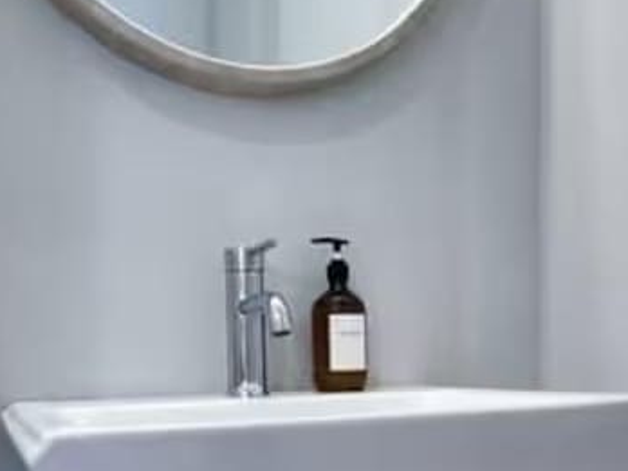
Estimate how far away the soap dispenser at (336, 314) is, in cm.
113.3
